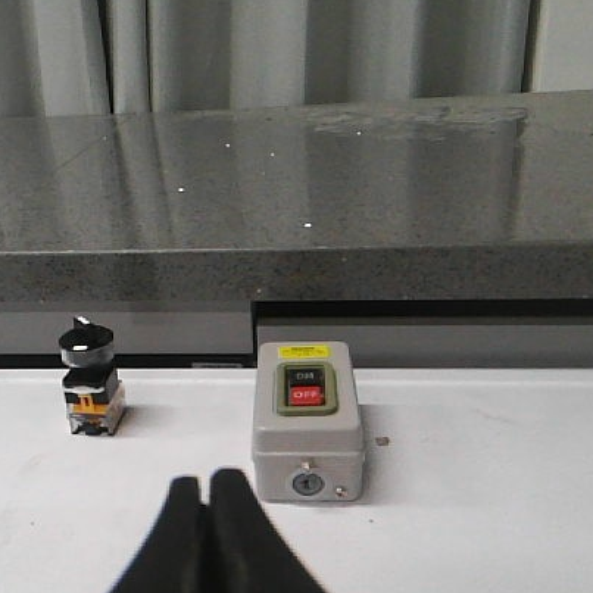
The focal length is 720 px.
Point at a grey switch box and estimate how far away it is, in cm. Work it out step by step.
Position in the image: (309, 456)
Endpoints: (253, 421), (359, 421)
Size in pixels = 359 - 253 = 106 px
True size ~ 5.5 cm
Depth = focal length * true size / size in pixels = 720 * 5.5 / 106 = 37.4 cm
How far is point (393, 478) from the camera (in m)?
0.41
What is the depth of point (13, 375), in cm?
55.4
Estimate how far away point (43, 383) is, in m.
0.54
